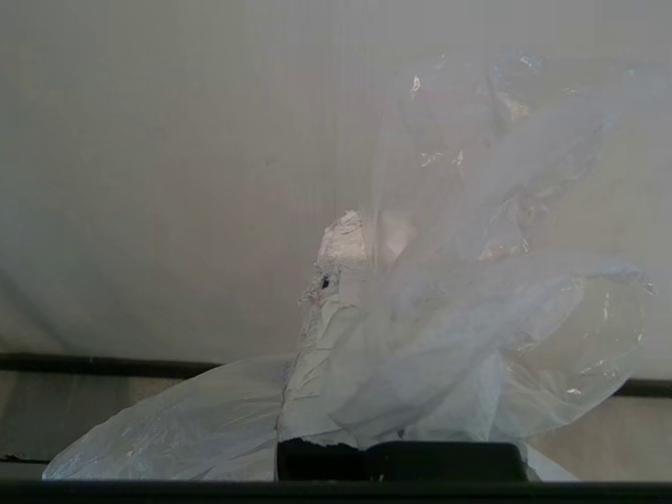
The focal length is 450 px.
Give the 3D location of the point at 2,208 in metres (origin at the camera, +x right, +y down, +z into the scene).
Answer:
(-0.354, -0.046, 0.477)

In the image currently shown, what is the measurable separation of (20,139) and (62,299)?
28.5 centimetres

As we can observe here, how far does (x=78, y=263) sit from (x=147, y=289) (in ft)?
0.280

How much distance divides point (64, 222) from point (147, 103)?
8.14 inches

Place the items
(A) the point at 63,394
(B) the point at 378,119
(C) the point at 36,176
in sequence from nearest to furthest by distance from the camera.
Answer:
(B) the point at 378,119, (C) the point at 36,176, (A) the point at 63,394

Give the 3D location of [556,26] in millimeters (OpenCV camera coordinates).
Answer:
(151, -155, 310)

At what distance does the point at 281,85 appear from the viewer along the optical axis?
0.353 meters

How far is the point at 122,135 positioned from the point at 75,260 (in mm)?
225

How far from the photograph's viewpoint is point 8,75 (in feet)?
1.165

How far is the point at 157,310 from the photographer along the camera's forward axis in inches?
24.77

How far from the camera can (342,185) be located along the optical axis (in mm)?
432

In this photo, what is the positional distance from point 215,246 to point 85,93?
0.664 feet

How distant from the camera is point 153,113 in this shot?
1.237 ft

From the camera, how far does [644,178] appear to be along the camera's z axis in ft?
1.347

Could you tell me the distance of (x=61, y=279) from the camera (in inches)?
22.80

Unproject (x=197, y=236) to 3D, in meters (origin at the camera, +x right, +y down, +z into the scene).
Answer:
(-0.154, -0.016, 0.500)

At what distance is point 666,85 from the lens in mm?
340

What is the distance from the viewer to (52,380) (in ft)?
2.534

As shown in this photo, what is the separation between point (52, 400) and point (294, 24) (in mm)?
743

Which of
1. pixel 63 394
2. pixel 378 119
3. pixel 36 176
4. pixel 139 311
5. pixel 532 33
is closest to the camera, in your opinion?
pixel 532 33

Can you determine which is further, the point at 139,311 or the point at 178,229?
the point at 139,311

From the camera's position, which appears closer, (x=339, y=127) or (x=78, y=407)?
(x=339, y=127)

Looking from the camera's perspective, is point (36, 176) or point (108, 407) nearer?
point (36, 176)
